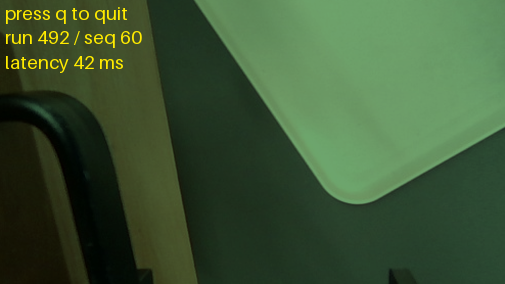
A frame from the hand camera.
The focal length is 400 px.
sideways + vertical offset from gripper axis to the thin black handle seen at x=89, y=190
40 millimeters to the left, 48 millimeters up
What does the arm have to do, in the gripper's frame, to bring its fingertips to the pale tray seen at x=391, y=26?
88 millimeters to the right, 123 millimeters up, 180 millimeters forward
